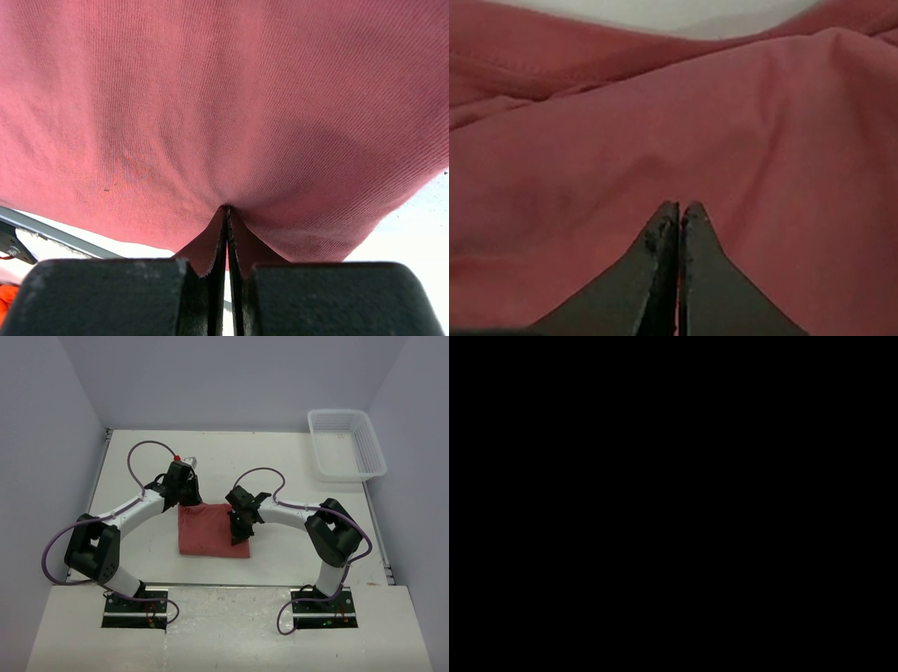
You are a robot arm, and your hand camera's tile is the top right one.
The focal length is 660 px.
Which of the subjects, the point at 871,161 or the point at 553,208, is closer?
the point at 553,208

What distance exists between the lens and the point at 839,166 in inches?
9.60

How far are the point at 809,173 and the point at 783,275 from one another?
40 millimetres

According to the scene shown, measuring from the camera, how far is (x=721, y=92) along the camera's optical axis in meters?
0.22

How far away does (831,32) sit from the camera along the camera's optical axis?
22.5 centimetres

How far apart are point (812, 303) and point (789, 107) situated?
0.08 meters

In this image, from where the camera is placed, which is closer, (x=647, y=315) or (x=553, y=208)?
(x=647, y=315)

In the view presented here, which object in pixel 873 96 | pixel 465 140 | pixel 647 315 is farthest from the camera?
pixel 873 96

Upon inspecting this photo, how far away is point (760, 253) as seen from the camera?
241mm

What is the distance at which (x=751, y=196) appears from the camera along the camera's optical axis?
0.23 m

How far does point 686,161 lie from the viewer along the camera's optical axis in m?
0.22

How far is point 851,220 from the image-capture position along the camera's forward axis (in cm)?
25.2

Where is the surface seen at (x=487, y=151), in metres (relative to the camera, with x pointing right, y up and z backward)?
(-0.055, 0.005, -0.198)

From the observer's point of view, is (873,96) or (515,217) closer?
(515,217)

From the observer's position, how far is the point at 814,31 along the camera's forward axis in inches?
9.48

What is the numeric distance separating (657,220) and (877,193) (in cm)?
13.8

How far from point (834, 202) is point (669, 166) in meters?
0.07

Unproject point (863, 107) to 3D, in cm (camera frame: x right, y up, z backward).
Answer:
(7.0, 2.2, -23.7)

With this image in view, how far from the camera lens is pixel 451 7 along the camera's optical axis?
0.661 ft

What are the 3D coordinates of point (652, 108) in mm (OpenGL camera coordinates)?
(-6, 19, -211)

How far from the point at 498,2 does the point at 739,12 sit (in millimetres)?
84

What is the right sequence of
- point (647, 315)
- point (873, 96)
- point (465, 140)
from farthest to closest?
point (873, 96), point (465, 140), point (647, 315)

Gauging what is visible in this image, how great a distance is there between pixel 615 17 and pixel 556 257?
82 millimetres
